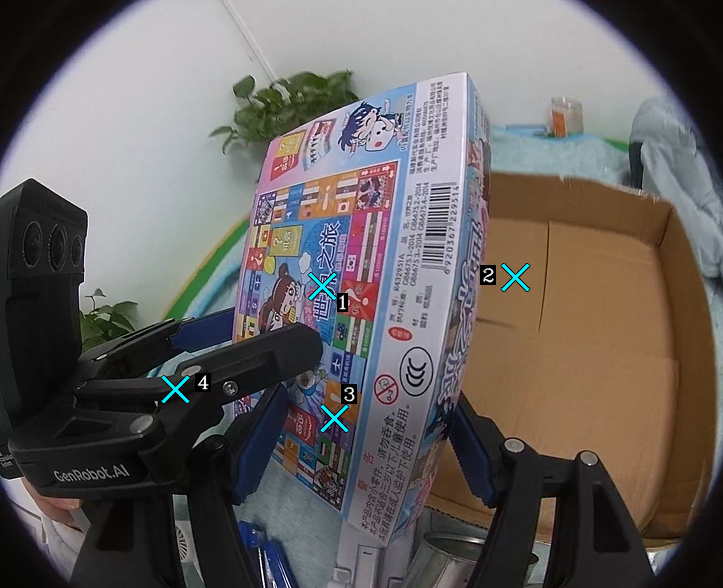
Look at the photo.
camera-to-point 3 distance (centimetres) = 10
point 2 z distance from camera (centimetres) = 28
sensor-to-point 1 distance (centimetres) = 11
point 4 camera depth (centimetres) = 7
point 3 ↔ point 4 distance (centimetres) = 6
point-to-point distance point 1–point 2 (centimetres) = 26
